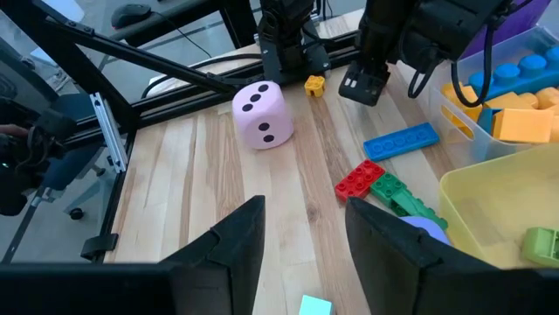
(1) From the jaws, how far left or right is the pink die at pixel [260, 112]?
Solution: The left-right offset of the pink die at pixel [260, 112] with respect to the end effector is 40 millimeters left.
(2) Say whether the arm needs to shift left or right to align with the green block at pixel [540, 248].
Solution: To reach the green block at pixel [540, 248], the hand has to go right.
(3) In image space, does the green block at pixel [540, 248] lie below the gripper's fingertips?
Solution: Yes.
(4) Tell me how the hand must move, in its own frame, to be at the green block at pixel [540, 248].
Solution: Measured from the fingertips in the end effector's frame, the green block at pixel [540, 248] lies 241 millimeters right, 121 millimeters down and 131 millimeters forward.
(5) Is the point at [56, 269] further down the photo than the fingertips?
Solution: Yes.
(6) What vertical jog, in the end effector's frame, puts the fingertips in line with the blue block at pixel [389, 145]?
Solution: The TCP, moving up or down in the gripper's own frame to center on the blue block at pixel [389, 145], needs to go 68 millimeters down.
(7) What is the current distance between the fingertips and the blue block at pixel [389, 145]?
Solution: From the fingertips, the distance to the blue block at pixel [389, 145] comes to 328 millimeters.
